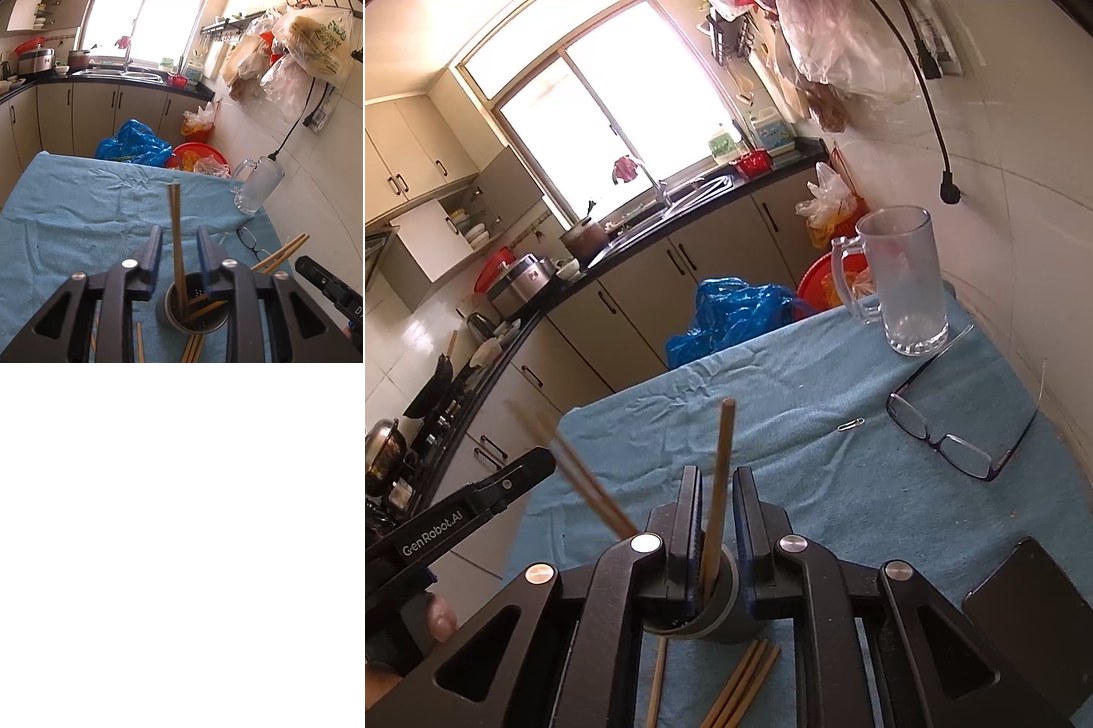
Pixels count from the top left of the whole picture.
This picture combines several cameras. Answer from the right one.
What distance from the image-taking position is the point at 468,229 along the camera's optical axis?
58.45 inches

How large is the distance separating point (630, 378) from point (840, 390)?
59.49 inches

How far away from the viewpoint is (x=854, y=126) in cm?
67.8

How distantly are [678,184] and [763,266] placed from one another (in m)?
0.762

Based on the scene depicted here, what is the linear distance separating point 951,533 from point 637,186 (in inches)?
78.87

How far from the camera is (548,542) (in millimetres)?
388

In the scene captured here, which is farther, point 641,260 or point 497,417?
point 641,260

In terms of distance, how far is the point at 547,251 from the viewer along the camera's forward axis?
5.859 ft

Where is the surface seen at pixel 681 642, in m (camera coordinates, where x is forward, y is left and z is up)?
(0.228, 0.040, -0.245)

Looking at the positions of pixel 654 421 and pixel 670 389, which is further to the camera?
pixel 670 389

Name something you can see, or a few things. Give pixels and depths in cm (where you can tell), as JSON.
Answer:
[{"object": "glass mug", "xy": [903, 279]}, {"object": "dark phone", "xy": [1042, 622]}, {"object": "paperclip", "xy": [851, 425], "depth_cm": 32.8}, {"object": "spectacles", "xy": [954, 441]}]

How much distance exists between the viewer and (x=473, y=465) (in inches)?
34.51

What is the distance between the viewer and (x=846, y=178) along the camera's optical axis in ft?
3.273

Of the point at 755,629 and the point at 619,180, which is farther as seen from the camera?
the point at 619,180

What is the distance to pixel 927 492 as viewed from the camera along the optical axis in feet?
0.788

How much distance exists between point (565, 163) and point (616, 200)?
0.403 m

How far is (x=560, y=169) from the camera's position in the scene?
1.599 meters

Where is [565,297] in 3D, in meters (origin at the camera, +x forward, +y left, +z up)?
(1.439, 0.749, 0.319)
